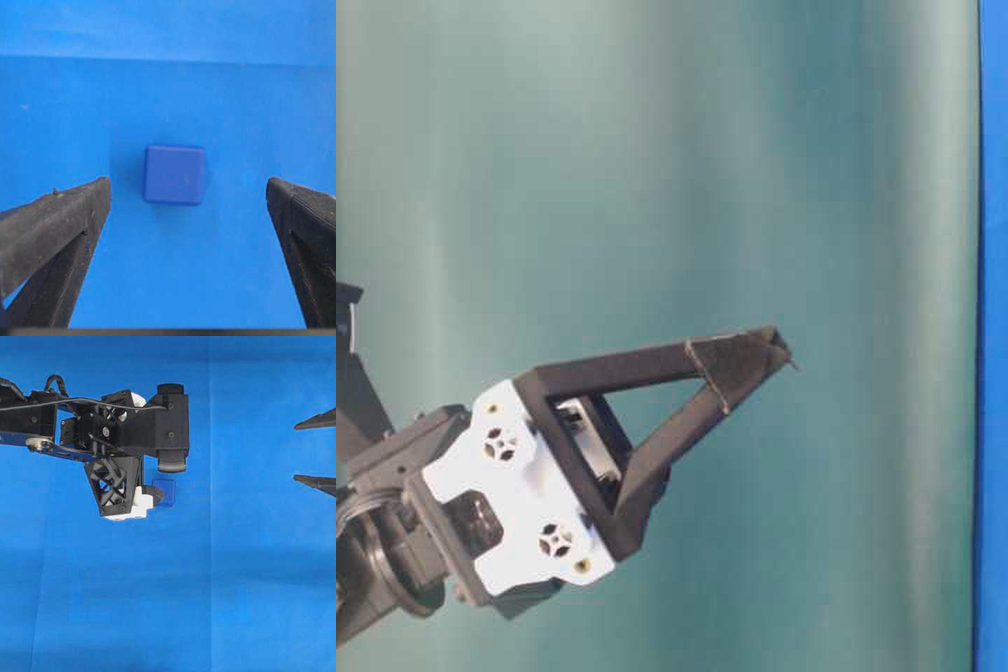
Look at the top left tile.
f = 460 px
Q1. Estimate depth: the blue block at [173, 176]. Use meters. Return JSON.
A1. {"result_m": 0.31}

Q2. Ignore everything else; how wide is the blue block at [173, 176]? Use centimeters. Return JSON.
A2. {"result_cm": 4}

